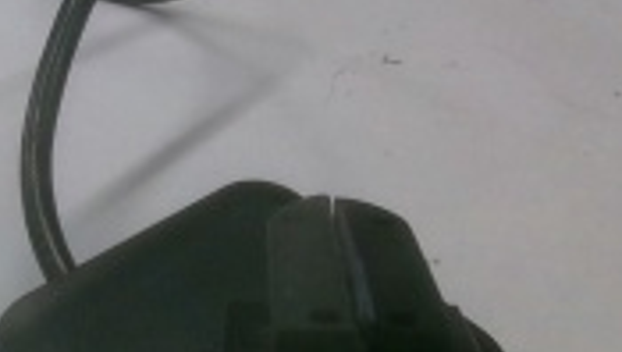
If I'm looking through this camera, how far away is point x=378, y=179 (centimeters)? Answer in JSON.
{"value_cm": 24.2}
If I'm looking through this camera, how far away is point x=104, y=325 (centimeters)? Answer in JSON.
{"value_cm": 11.0}
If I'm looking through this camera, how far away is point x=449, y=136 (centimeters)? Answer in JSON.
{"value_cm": 26.5}
